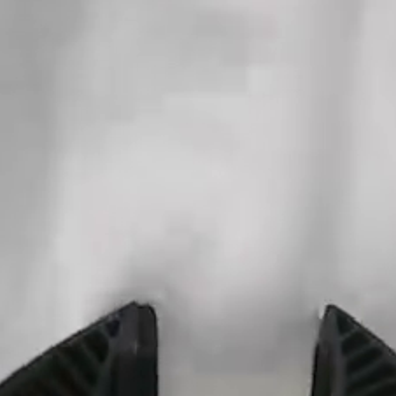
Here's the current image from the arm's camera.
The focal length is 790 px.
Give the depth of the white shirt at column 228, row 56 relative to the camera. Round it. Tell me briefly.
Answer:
The camera is 0.13m from the white shirt at column 228, row 56.
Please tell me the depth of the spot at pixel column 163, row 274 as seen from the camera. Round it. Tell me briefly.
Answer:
About 0.14m from the camera.
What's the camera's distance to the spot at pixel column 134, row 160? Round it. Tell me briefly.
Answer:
Close to 0.14m.
